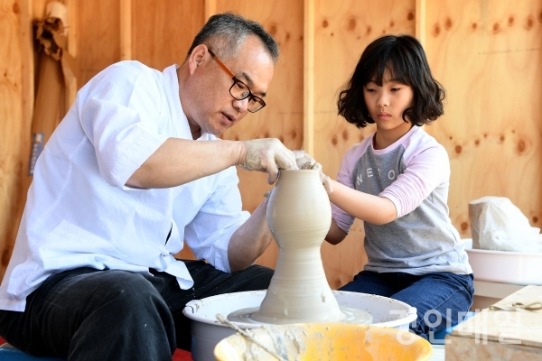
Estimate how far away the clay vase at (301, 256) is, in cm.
159.4
